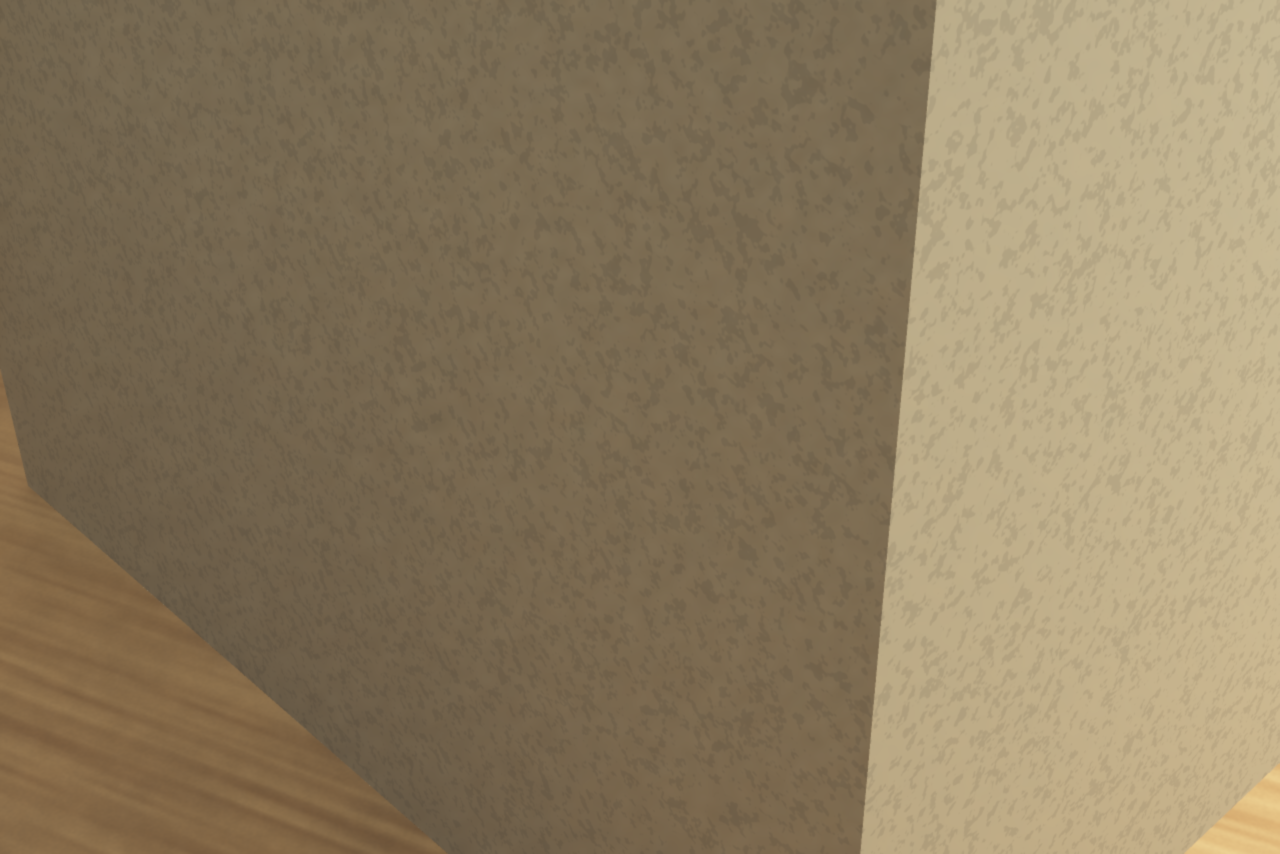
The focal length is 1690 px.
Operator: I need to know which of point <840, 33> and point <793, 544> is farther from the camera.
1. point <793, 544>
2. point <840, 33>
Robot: 1
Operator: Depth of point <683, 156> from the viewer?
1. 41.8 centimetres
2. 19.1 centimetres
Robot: 2
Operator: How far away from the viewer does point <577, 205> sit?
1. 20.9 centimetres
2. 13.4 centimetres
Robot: 1
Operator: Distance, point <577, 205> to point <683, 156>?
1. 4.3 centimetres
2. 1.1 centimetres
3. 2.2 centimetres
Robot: 3
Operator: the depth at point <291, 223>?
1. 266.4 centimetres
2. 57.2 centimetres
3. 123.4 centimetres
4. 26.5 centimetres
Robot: 4
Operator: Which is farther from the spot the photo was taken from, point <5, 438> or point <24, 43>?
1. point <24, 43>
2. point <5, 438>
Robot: 2
